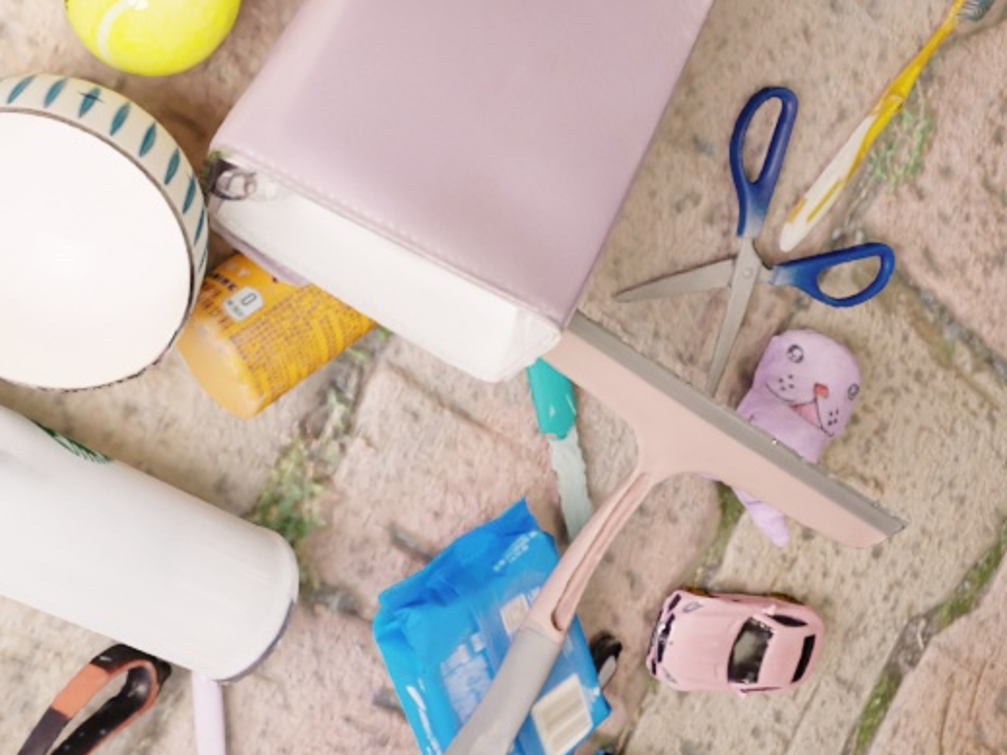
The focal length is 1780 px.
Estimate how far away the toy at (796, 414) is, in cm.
93.1
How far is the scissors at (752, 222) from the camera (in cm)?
89.6
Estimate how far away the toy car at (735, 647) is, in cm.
96.3
